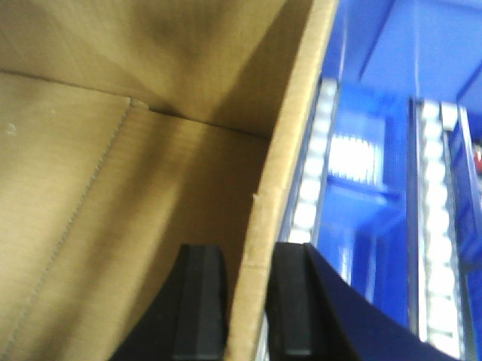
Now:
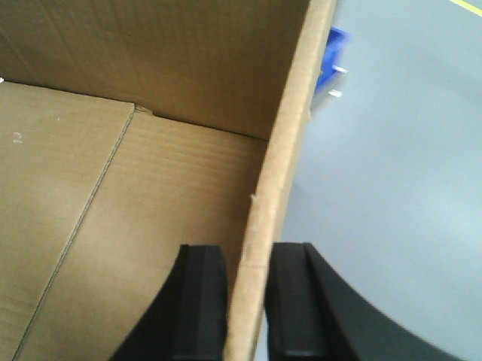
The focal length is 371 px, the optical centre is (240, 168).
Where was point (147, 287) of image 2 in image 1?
[146, 238]
